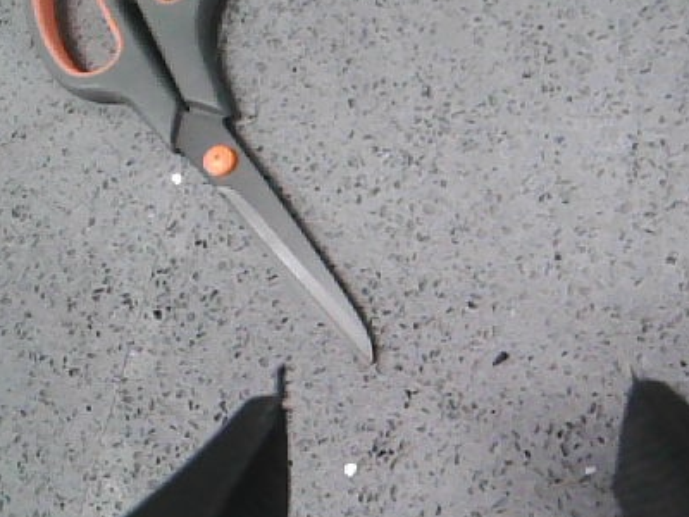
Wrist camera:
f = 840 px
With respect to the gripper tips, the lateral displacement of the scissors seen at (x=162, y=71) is 9.5 cm left.
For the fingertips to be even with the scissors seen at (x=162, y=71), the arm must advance 18.1 cm.
